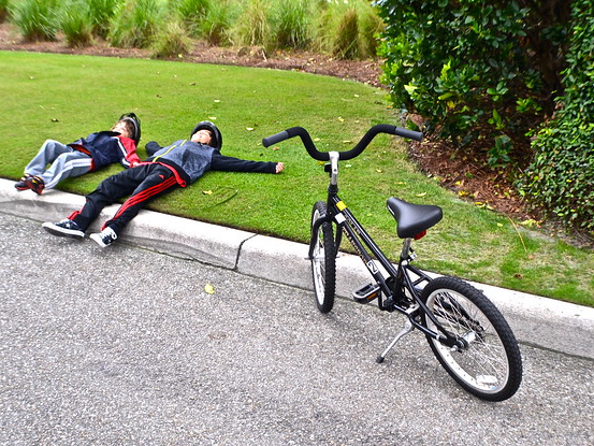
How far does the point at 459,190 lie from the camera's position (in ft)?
17.2

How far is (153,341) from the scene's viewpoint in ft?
10.9

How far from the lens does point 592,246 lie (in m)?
4.14

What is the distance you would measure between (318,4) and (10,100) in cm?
700

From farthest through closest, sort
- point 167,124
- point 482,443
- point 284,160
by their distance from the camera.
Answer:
1. point 167,124
2. point 284,160
3. point 482,443

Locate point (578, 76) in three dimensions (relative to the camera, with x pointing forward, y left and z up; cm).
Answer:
(422, -208, 108)

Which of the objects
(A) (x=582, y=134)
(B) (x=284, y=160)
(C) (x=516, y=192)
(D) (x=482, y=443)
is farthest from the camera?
(B) (x=284, y=160)

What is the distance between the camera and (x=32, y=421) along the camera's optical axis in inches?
104

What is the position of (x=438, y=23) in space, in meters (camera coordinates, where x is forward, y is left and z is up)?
(5.19, -1.30, 1.83)

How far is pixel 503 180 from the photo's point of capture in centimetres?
525

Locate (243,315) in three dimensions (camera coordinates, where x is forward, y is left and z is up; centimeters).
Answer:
(361, 34, -59)

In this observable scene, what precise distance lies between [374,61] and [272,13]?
8.81ft

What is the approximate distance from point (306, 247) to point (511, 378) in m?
1.79

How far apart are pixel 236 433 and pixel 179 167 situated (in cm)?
292

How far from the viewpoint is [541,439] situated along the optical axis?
105 inches

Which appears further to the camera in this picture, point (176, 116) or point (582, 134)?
point (176, 116)

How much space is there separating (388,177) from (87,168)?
2871mm

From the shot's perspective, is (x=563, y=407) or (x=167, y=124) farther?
(x=167, y=124)

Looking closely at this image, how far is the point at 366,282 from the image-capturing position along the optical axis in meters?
3.81

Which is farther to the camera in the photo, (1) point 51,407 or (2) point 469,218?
(2) point 469,218

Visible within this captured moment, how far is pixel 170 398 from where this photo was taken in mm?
2844

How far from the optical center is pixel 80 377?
296 cm

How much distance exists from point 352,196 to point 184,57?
25.4ft
